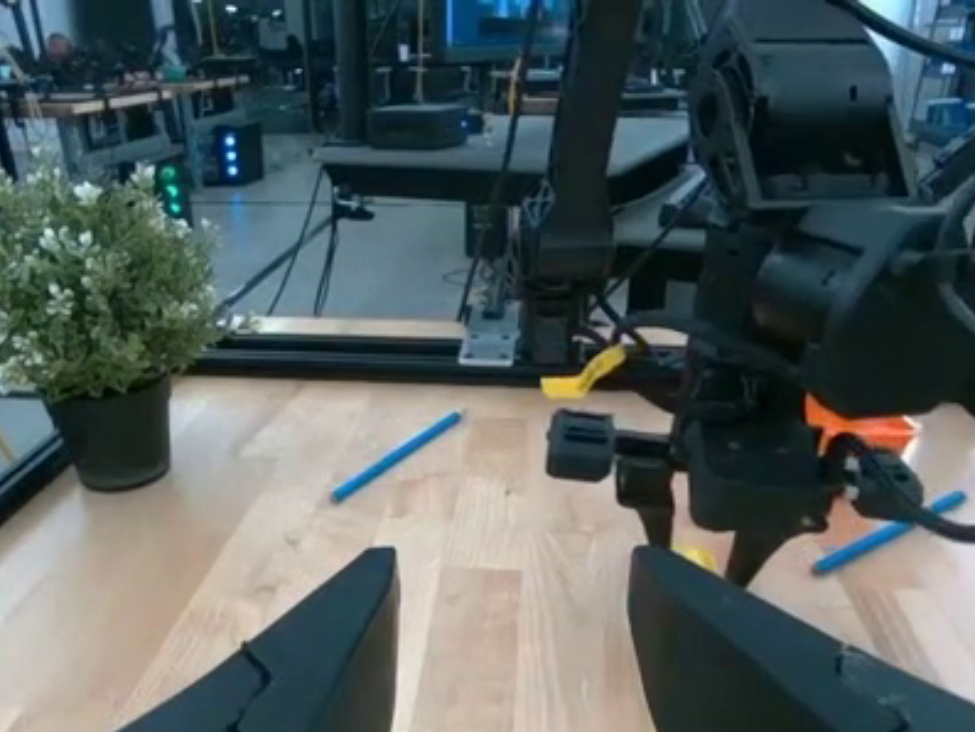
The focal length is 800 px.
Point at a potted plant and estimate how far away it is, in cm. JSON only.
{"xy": [84, 320], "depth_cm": 47.2}
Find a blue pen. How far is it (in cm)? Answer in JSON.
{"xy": [865, 544], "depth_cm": 49.5}
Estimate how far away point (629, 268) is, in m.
0.969
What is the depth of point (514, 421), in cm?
66.5
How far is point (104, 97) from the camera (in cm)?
410.3
